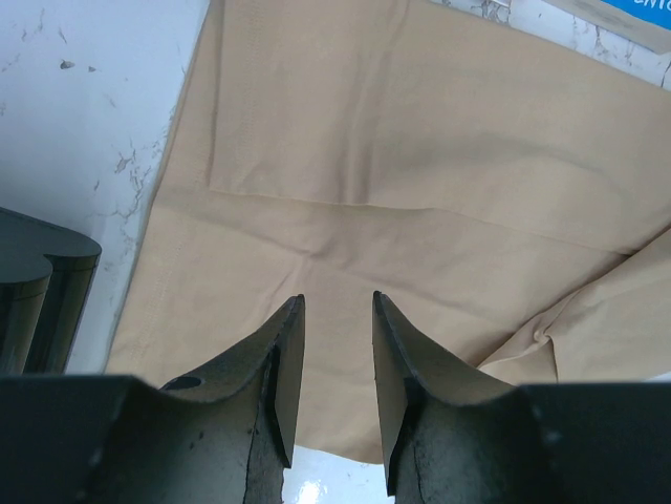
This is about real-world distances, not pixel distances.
> What is the Euclidean distance between the spot at pixel <341, 340> and the spot at pixel <53, 300>? No need to be exact.
0.19 m
> Say how far the spot at pixel <629, 163> is from the spot at pixel <116, 97>. No need to be exact.
0.38 m
> Checking: how far is the spot at pixel <116, 97> from my camera right now? No need to be exact.
0.26 m
> what is distance between the spot at pixel <258, 121> and the spot at pixel <135, 228>
No need to be exact.
0.11 m
> Which would the camera see as farther away: the spot at pixel <135, 228> or the spot at pixel <629, 163>?
the spot at pixel <629, 163>
